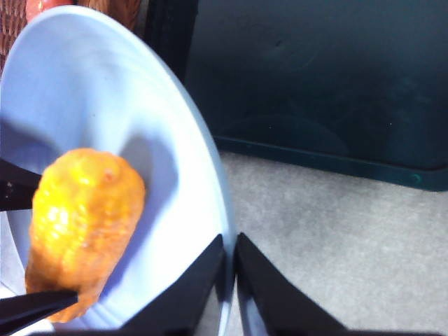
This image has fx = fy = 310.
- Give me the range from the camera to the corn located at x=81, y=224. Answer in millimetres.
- The depth is 142 mm.
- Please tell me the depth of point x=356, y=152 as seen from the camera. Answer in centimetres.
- Estimated at 19.7 cm.
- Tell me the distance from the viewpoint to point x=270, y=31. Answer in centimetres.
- Somewhere near 23.1 cm.
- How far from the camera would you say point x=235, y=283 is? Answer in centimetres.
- 11.3 cm from the camera.
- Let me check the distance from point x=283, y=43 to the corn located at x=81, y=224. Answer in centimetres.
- roughly 17.5 cm
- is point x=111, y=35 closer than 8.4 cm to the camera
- No.
